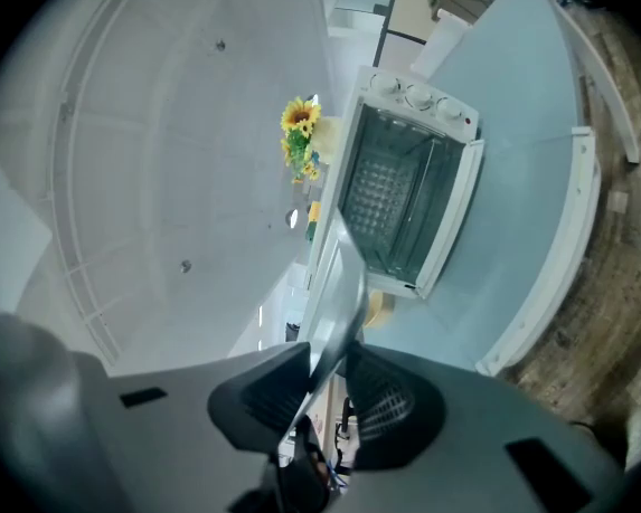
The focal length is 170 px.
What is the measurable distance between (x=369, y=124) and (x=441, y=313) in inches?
15.13

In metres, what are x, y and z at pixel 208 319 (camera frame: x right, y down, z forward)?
(-1.882, 1.042, 2.450)

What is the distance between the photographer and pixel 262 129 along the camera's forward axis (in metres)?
3.512

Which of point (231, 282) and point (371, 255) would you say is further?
point (231, 282)

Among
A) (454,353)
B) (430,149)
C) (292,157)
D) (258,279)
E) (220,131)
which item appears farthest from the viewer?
(258,279)

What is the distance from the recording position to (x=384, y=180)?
29.9 centimetres

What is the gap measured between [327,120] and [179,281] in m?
3.481

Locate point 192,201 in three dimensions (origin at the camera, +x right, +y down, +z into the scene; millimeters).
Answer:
(-2264, -970, 2527)

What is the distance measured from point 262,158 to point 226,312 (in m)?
3.777

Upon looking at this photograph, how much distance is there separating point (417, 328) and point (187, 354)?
9.284 feet

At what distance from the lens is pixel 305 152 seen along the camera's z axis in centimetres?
35.2

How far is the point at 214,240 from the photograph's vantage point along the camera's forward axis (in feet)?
10.596

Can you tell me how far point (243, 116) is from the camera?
2827 millimetres

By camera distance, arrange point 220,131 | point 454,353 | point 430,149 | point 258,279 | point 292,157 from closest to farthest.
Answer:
point 454,353
point 430,149
point 292,157
point 220,131
point 258,279

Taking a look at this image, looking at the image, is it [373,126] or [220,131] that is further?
[220,131]

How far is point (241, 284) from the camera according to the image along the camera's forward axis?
3477 millimetres

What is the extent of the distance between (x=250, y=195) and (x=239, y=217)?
643mm

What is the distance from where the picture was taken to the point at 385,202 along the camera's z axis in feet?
1.038

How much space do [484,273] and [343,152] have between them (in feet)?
0.971

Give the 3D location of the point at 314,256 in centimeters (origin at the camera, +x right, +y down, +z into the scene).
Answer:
(-1.1, 0.0, 32.5)

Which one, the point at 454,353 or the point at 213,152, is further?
the point at 213,152

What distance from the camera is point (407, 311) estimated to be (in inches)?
15.43

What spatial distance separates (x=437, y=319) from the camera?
27.0 centimetres
